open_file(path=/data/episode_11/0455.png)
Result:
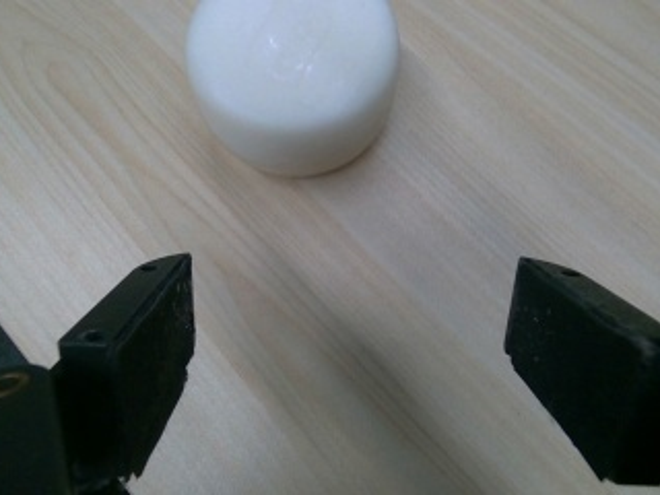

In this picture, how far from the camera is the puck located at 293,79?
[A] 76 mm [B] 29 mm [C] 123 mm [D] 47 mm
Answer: C
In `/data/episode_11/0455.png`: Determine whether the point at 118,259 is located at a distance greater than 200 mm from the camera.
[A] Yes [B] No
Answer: B
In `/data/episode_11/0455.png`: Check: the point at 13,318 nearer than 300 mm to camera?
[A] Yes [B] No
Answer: A
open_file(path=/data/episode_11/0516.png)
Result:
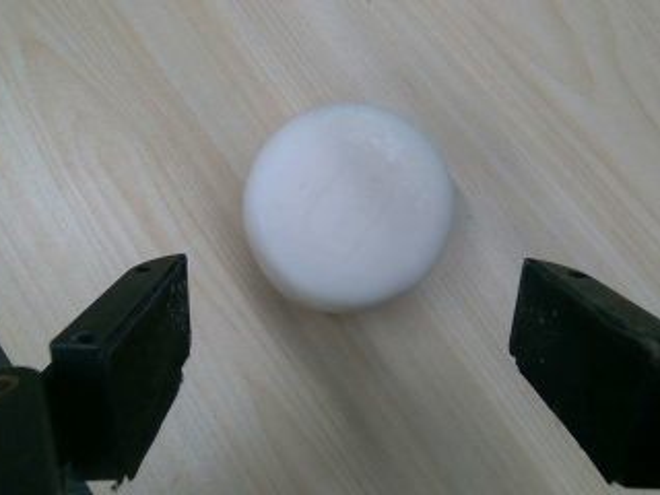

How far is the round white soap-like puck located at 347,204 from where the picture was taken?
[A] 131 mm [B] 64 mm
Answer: A
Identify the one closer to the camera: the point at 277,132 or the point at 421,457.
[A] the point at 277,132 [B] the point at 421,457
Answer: A
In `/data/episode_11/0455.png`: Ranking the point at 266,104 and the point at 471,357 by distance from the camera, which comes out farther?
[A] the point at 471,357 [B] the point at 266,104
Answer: A
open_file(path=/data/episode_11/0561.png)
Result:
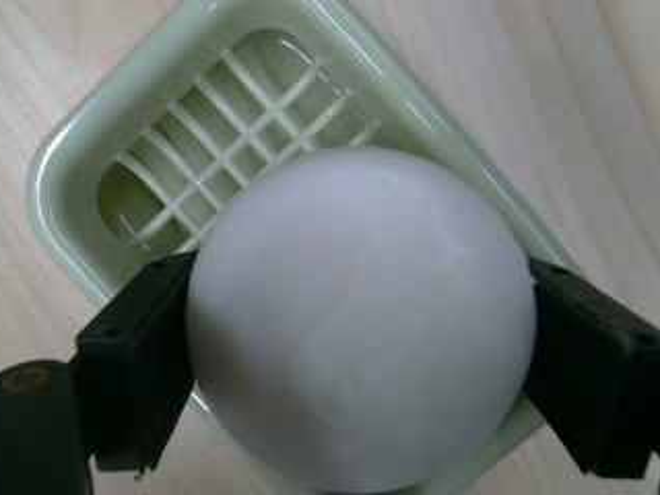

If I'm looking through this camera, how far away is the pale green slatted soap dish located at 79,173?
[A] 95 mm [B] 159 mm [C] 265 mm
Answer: A
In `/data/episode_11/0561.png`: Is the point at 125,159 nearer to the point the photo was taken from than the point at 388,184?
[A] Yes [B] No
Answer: B
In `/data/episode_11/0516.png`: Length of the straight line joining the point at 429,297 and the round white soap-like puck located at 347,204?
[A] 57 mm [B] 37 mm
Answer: A
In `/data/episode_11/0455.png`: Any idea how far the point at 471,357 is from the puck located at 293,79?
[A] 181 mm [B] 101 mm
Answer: B
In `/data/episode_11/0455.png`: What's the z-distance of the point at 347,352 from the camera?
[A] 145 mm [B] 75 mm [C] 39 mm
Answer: A
